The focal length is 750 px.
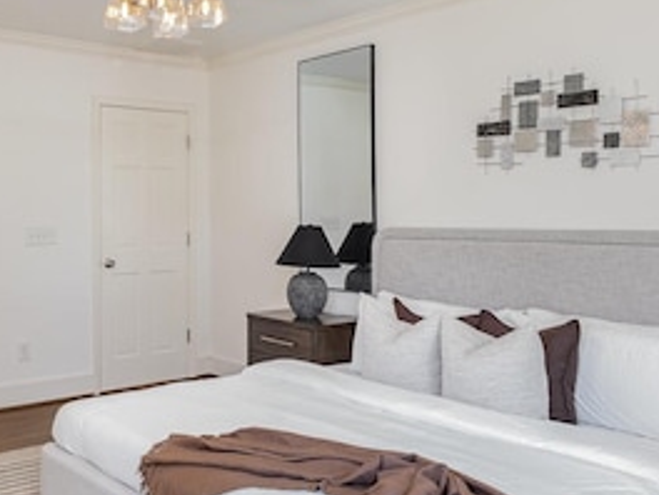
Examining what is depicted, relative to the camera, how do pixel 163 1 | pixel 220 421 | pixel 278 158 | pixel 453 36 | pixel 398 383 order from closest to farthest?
pixel 163 1
pixel 220 421
pixel 398 383
pixel 453 36
pixel 278 158

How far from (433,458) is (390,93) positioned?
2.58m

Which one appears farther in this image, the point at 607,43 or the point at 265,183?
the point at 265,183

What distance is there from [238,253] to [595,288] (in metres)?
2.70

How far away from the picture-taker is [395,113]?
14.9 ft

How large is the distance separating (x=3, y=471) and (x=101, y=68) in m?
2.88

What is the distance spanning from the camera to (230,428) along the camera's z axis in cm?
282

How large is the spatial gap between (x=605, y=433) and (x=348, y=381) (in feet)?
3.43

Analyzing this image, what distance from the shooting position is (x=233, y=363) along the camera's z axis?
5.70 meters

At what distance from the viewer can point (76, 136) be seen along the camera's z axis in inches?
199

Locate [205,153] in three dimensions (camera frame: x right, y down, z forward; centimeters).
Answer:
(-99, -74, 586)

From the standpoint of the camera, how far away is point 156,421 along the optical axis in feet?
9.36

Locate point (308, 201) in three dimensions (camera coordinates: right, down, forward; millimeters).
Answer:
(-168, -310, 5072)

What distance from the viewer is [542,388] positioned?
10.4 ft

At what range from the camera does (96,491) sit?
107 inches

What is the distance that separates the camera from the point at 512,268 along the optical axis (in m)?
3.95

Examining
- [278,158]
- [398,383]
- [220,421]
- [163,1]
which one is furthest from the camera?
[278,158]

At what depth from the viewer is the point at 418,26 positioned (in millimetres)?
4419

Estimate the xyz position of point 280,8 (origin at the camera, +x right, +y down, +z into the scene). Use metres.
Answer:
(-0.30, -1.40, 4.40)

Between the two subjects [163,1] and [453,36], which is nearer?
[163,1]

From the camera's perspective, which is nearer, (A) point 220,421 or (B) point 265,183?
(A) point 220,421

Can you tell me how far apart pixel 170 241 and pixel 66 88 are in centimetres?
140

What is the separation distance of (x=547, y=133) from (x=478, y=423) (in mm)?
1618
